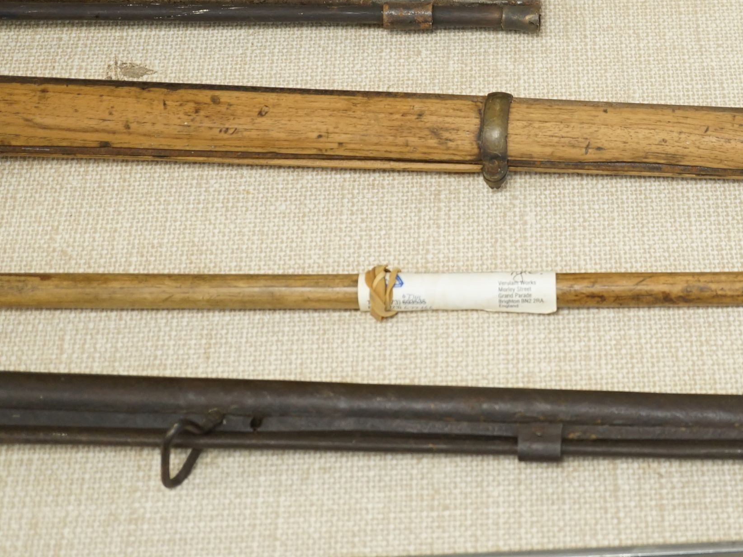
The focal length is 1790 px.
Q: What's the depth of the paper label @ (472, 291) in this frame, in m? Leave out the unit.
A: 0.810
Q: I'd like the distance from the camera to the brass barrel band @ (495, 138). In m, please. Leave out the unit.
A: 0.831
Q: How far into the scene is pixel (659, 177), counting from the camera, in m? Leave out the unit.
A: 0.855
